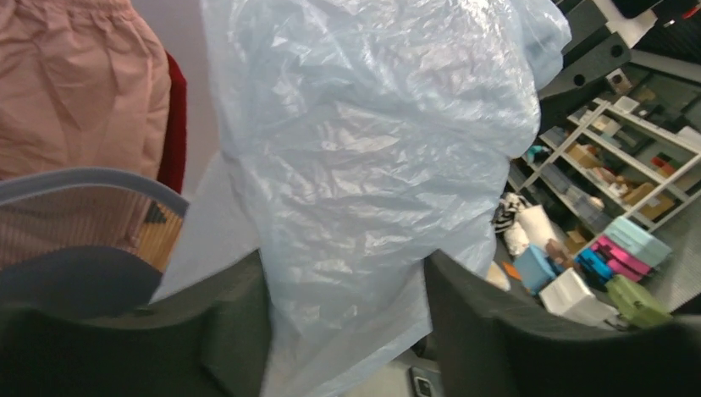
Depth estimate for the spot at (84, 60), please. 43.8 centimeters
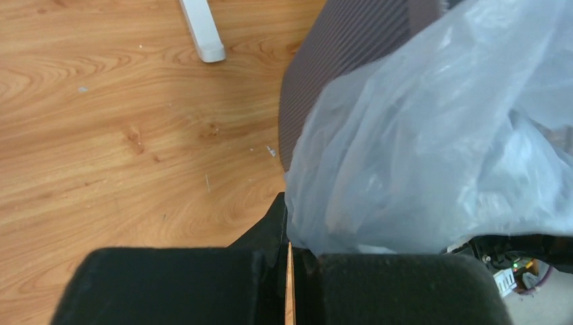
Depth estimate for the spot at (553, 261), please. 43.0 centimeters
